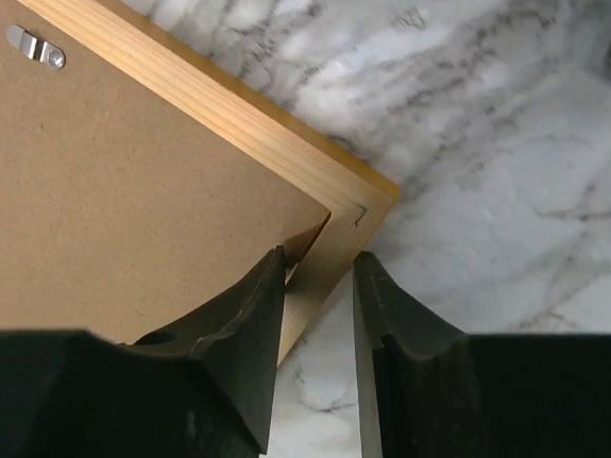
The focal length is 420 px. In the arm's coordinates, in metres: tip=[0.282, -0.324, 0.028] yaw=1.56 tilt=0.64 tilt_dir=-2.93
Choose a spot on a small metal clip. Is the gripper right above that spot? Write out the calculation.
Small metal clip: pixel (36, 49)
Spot straight below the gripper: (322, 260)
Offset right in the image ≈ -0.099 m
Offset up in the image ≈ 0.074 m
Image right, in the arm's axes = (cos(yaw), sin(yaw)) = (cos(1.56), sin(1.56)) = (0.011, 1.000)
Image up, in the arm's axes = (-sin(yaw), cos(yaw)) = (-1.000, 0.011)
Move = offset right · image right + offset up · image up = -0.099 · (0.011, 1.000) + 0.074 · (-1.000, 0.011) = (-0.075, -0.098) m
New position = tip + move = (0.282, -0.324) + (-0.075, -0.098) = (0.207, -0.422) m
Length of the move = √((-0.075)² + (-0.098)²) = 0.123 m
Lined up (within 0.02 m)? 0.123 ≥ 0.02, so no
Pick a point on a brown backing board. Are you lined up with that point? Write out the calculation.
Brown backing board: pixel (133, 214)
Spot straight below the gripper: (322, 260)
Offset right in the image ≈ -0.073 m
Offset up in the image ≈ 0.015 m
Image right, in the arm's axes = (cos(yaw), sin(yaw)) = (cos(1.56), sin(1.56)) = (0.011, 1.000)
Image up, in the arm's axes = (-sin(yaw), cos(yaw)) = (-1.000, 0.011)
Move = offset right · image right + offset up · image up = -0.073 · (0.011, 1.000) + 0.015 · (-1.000, 0.011) = (-0.016, -0.073) m
New position = tip + move = (0.282, -0.324) + (-0.016, -0.073) = (0.266, -0.397) m
Length of the move = √((-0.016)² + (-0.073)²) = 0.075 m
Lined up (within 0.02 m)? 0.075 ≥ 0.02, so no
